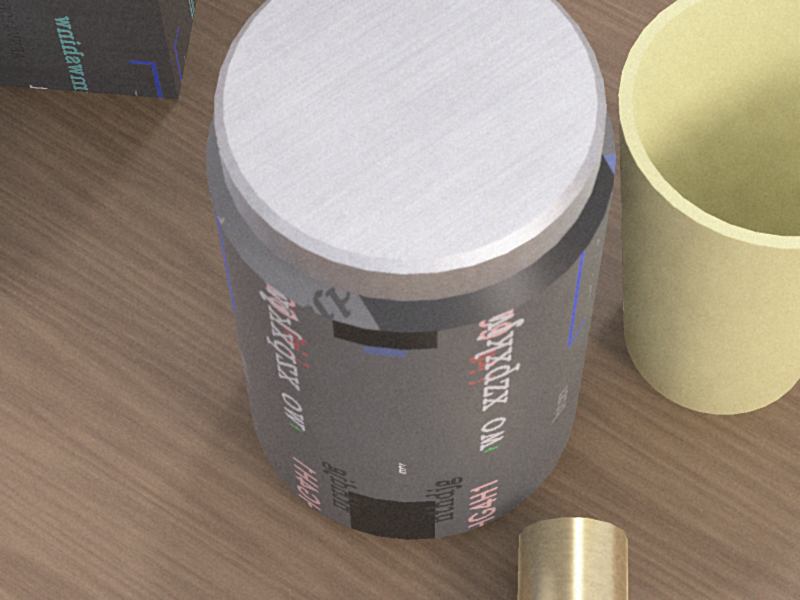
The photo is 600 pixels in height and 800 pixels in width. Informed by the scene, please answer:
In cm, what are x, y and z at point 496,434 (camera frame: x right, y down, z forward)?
(2.2, 3.1, 43.7)

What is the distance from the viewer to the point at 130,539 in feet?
1.609

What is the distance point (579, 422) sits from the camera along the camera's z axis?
0.505 m

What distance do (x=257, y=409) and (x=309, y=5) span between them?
115 mm

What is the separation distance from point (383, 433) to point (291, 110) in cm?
8.2

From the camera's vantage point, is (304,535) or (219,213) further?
(304,535)

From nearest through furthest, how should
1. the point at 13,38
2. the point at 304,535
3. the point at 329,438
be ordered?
the point at 329,438 → the point at 304,535 → the point at 13,38

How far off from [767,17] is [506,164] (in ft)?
0.339

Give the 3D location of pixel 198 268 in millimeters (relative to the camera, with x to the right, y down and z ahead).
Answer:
(-56, -9, 528)

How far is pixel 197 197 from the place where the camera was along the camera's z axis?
53.9 cm

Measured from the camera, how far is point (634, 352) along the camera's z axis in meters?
0.505

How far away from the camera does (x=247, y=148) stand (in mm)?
380

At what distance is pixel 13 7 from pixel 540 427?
7.50 inches

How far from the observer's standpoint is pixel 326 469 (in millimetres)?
457

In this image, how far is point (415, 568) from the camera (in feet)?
1.594

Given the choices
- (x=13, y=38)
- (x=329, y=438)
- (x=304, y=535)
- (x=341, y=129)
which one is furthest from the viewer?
(x=13, y=38)

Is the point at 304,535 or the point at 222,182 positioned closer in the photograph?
the point at 222,182

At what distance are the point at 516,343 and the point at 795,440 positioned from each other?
0.132 meters

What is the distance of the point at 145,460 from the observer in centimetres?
50.1

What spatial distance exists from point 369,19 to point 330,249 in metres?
0.055

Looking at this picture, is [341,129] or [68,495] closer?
[341,129]

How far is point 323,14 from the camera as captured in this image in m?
0.395

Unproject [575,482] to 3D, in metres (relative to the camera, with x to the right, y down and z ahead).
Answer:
(0.046, 0.048, 0.497)
